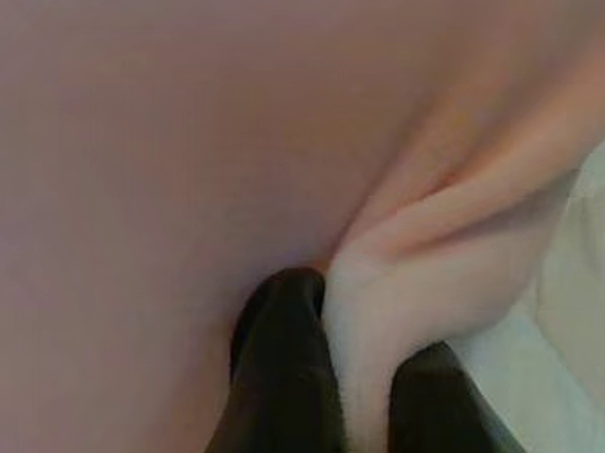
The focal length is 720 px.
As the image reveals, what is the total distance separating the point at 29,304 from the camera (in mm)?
87

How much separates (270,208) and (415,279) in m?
0.021

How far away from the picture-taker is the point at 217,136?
0.091 metres

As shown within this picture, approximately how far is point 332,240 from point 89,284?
0.031 m

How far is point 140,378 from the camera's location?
88 millimetres

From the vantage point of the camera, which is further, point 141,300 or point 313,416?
point 141,300

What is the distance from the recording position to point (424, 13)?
0.090 meters

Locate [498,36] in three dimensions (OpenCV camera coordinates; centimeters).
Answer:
(2.4, -2.3, 9.1)

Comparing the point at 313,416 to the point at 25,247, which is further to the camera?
the point at 25,247

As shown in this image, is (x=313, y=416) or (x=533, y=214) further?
(x=533, y=214)

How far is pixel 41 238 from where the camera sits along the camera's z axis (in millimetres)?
88

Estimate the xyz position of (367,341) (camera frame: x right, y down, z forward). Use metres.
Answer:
(0.007, 0.013, 0.078)

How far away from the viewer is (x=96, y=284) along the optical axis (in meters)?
0.089

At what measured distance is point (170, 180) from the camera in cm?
9.1

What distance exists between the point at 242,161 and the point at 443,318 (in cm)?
3.1

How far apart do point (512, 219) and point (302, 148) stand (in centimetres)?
2.8

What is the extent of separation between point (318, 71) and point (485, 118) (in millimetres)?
22

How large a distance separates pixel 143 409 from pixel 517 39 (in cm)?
6.5

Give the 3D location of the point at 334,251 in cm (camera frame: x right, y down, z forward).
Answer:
(0.4, 0.3, 9.1)

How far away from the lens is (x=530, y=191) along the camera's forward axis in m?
0.092

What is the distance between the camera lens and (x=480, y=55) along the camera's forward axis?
91 millimetres
